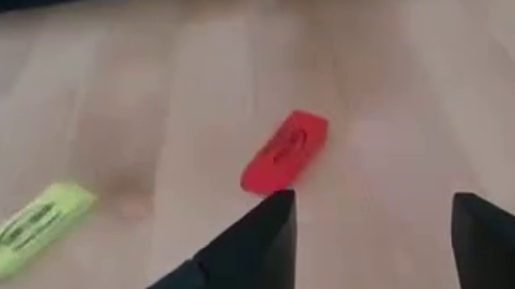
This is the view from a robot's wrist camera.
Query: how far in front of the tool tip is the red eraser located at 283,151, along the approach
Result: 12.5 cm
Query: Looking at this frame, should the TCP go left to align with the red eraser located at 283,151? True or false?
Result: true
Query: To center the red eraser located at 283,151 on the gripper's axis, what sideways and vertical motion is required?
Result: 3.5 cm to the left, 4.0 cm down
